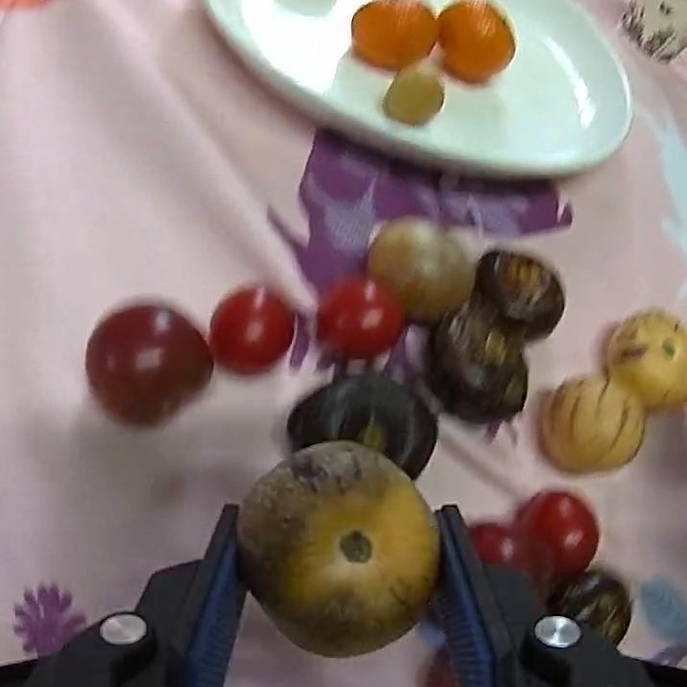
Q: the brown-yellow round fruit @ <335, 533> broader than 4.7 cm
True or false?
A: false
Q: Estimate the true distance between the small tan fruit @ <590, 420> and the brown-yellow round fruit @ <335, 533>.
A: roughly 13.6 cm
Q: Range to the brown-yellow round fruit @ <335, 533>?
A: roughly 10.0 cm
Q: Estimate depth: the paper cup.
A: roughly 32.2 cm
